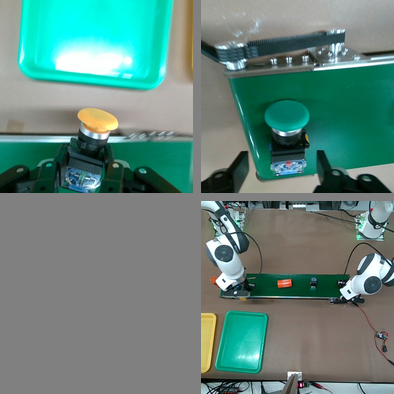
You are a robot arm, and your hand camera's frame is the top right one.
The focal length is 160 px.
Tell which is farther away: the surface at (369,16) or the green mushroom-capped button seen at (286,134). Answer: the surface at (369,16)
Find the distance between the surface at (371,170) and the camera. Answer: 0.348 m
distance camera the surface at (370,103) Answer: 0.167 m
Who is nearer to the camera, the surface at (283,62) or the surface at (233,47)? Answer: the surface at (233,47)
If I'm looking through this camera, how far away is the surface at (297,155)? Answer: 0.159 m
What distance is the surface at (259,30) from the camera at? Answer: 0.182 m
